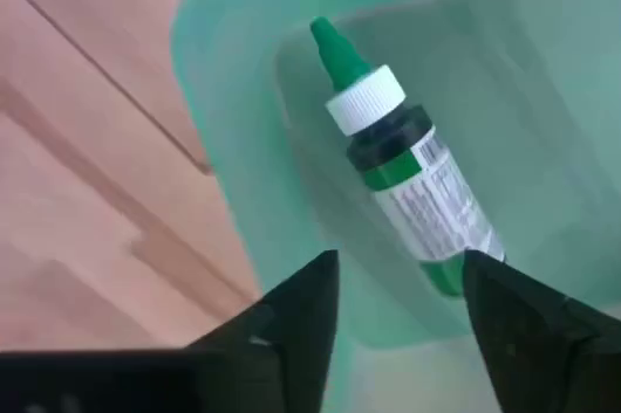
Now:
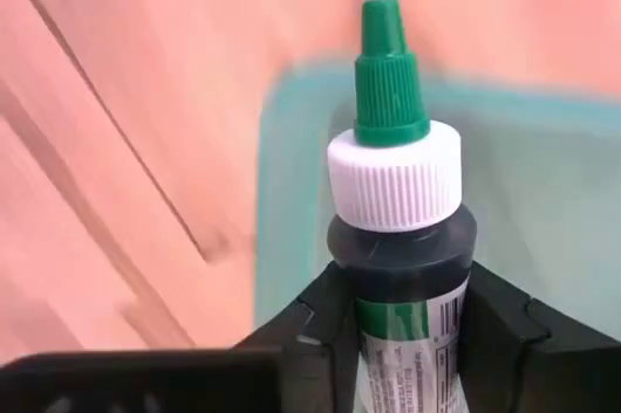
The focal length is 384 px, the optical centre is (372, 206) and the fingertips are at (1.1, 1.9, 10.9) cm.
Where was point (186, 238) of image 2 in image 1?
[183, 156]
